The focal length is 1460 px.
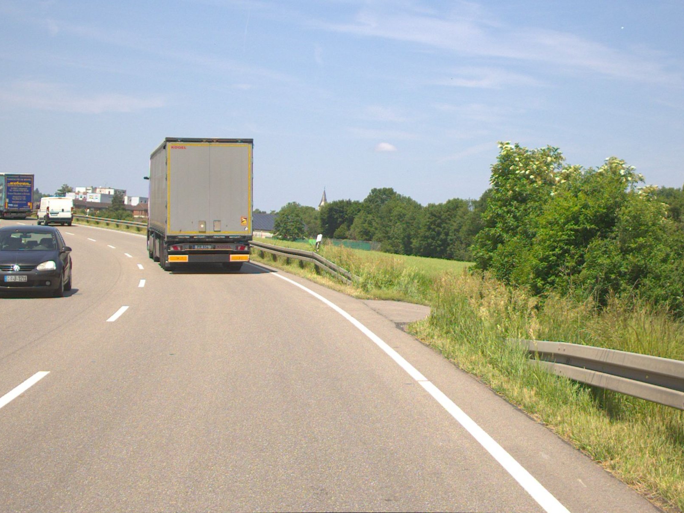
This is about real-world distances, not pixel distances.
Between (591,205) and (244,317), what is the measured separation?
9949 mm

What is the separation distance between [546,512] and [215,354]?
9.75m

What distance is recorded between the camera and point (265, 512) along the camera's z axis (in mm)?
7914

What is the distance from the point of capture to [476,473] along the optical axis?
911cm

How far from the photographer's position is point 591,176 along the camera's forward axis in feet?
105

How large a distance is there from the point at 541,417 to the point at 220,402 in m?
2.82

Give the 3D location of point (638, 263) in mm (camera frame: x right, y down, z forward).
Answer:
(5967, 134, 29378)

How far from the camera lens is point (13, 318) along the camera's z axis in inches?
929

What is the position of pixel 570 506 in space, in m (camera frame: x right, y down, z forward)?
(1.27, 1.38, 8.16)

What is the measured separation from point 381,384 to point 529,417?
2.65 meters

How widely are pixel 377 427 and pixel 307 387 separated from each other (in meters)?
2.89

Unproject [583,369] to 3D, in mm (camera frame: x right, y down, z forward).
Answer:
(2063, 958, 12478)

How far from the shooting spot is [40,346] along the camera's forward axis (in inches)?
717

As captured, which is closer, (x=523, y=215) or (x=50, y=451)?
(x=50, y=451)

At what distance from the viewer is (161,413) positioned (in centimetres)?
1205

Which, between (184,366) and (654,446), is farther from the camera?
(184,366)

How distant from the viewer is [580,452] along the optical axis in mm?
10059

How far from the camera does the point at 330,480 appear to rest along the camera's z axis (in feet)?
29.0

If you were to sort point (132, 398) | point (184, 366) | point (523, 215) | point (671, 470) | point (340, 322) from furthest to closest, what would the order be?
point (523, 215), point (340, 322), point (184, 366), point (132, 398), point (671, 470)

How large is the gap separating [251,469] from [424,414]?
307 centimetres

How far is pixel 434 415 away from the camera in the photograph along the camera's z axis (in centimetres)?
1202

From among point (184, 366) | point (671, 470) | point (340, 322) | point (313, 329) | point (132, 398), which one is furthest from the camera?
point (340, 322)

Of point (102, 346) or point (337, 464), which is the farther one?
point (102, 346)
